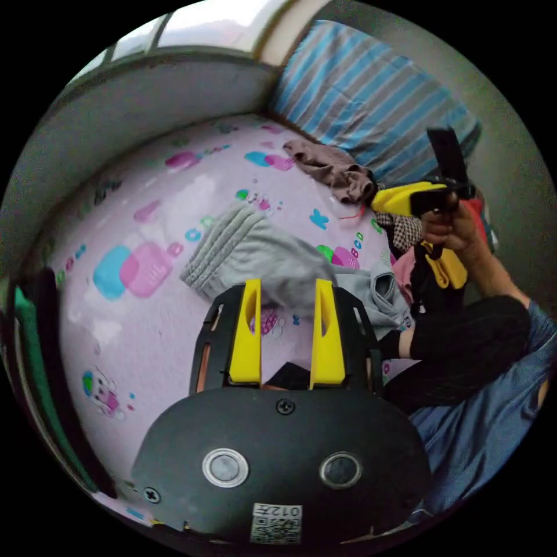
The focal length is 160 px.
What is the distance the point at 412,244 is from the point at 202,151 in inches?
45.03

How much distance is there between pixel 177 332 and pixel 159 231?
0.922 ft

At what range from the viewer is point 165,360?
28.8 centimetres

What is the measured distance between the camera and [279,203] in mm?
567

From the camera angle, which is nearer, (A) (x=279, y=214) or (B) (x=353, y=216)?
(A) (x=279, y=214)

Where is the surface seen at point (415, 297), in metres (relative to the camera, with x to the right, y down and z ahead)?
(0.674, 0.072, 0.649)

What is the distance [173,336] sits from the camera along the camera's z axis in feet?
1.028

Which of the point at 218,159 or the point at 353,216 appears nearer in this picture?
the point at 218,159

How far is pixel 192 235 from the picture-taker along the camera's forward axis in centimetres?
40.7

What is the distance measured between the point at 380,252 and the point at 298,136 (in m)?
0.991

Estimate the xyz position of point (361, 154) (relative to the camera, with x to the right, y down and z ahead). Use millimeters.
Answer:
(552, -873, 824)

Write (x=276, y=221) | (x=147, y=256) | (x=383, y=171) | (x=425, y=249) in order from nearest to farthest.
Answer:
(x=147, y=256) < (x=276, y=221) < (x=425, y=249) < (x=383, y=171)

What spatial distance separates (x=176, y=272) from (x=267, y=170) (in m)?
0.573

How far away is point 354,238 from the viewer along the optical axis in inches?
26.13

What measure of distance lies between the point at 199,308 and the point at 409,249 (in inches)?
38.70

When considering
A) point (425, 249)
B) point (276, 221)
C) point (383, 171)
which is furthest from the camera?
point (383, 171)

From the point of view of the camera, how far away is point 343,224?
26.25 inches

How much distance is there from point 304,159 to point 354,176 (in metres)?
0.284

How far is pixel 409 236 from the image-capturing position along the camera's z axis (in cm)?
69.9

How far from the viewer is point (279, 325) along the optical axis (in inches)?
16.39

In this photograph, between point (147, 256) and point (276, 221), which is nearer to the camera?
point (147, 256)

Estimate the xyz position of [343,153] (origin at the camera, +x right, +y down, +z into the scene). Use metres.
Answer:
(0.412, -0.852, 0.827)

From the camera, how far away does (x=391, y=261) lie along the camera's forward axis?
0.739 m
